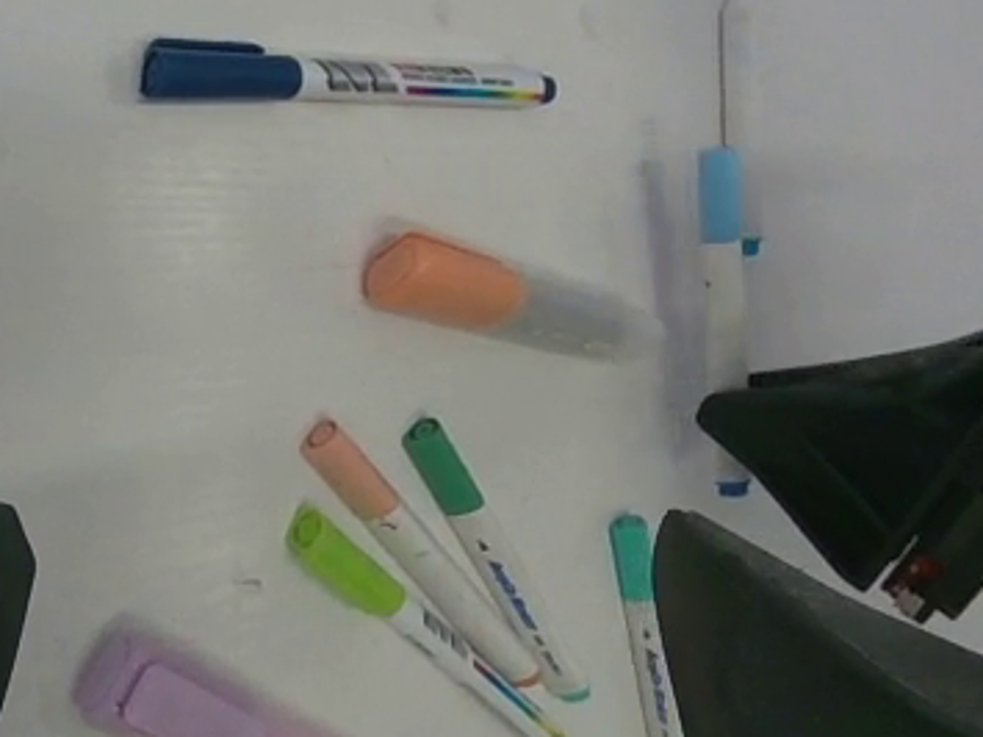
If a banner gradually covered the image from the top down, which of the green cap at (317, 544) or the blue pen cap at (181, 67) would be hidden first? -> The blue pen cap.
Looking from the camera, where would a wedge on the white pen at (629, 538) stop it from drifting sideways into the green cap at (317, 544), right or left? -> Left.
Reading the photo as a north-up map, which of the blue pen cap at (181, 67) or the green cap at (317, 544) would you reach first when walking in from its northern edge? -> The blue pen cap.
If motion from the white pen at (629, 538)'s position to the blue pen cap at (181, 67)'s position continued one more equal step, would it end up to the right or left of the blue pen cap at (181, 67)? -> Left.
